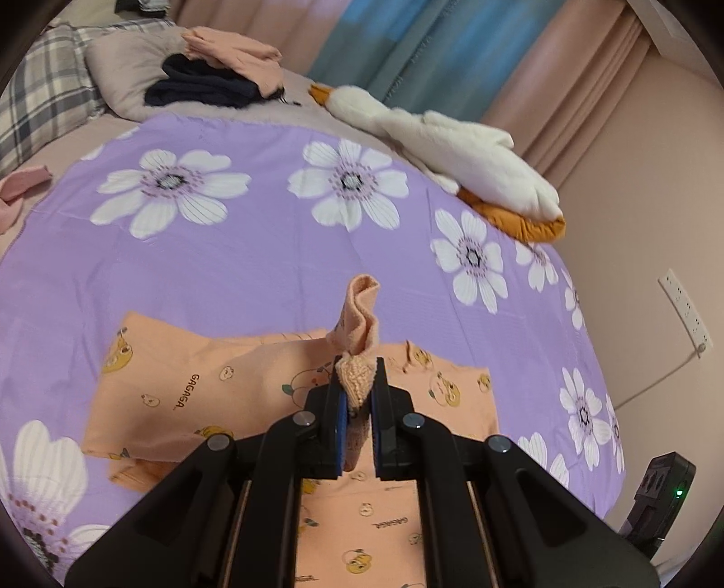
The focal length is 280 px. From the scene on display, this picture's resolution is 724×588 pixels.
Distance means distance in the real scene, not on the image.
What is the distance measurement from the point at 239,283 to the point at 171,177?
241 mm

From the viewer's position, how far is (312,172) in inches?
18.73

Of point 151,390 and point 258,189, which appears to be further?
point 258,189

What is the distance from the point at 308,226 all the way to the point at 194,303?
21.6cm

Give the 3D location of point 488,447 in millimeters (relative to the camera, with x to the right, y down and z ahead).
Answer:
(35, 43, 64)

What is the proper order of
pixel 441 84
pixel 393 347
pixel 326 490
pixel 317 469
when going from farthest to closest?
pixel 441 84, pixel 393 347, pixel 326 490, pixel 317 469

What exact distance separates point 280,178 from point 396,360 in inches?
14.21

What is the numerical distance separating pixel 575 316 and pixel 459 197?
22.03 inches

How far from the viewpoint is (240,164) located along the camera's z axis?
1.399ft

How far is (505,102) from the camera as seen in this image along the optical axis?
3.240 ft

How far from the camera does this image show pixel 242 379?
0.18 meters

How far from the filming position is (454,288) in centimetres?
47.6

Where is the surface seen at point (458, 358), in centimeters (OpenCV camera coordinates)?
(13.5, 8.9, 37.0)

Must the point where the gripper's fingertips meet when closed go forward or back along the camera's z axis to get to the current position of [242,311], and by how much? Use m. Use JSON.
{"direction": "forward", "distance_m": 0.134}

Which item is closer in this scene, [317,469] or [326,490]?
[317,469]

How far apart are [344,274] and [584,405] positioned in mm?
630

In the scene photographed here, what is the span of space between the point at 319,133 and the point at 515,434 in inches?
25.30

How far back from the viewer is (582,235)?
114.3 centimetres

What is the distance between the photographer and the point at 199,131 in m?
0.41

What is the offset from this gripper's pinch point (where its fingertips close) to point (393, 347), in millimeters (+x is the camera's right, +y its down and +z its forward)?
(36, 25, 190)

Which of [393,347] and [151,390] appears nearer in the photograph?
[151,390]

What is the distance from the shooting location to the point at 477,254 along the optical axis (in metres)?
0.57

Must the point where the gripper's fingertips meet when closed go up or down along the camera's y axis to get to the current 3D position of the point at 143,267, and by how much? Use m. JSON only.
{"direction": "up", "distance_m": 0.065}

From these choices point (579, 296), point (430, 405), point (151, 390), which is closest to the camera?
point (151, 390)

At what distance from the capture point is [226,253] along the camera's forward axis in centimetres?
29.9

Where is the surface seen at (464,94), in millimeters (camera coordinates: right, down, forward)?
(477, -945, 992)

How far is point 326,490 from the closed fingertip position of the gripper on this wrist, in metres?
0.14
